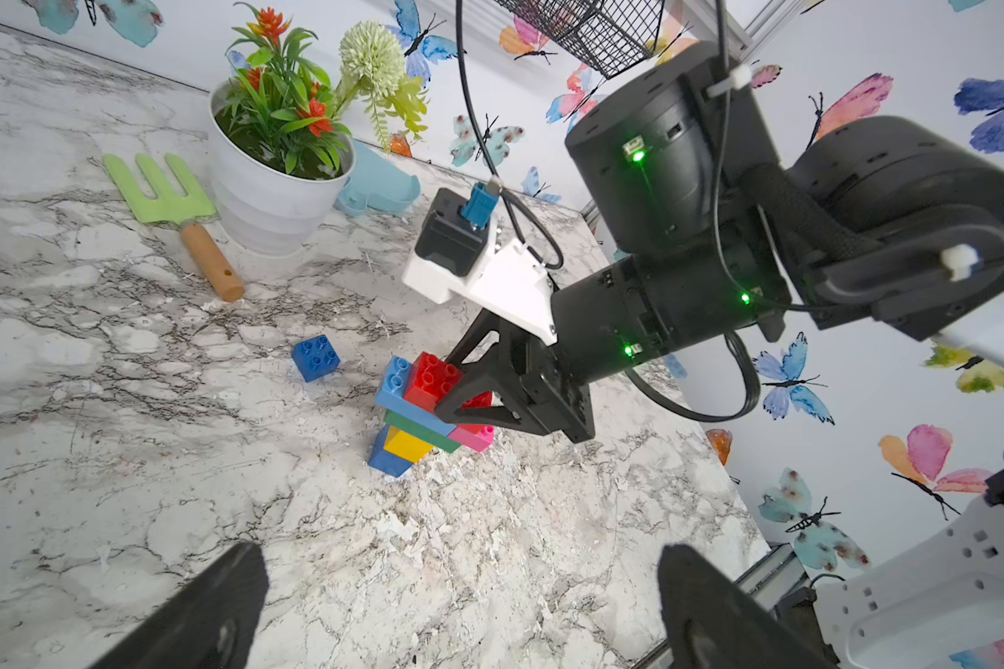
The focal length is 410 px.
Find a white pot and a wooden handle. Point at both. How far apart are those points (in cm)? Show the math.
White pot: at (272, 206), depth ~ 37.3 cm
Wooden handle: at (212, 262), depth ~ 37.4 cm
Gap across the image ~ 7.4 cm
Depth gap = 37.4 - 37.3 = 0.1 cm
Distance = sqrt(gap across the image**2 + depth gap**2) = sqrt(7.4**2 + 0.1**2) = 7.4 cm
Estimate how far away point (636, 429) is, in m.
0.630
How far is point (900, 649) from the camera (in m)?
0.316
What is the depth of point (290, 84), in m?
0.330
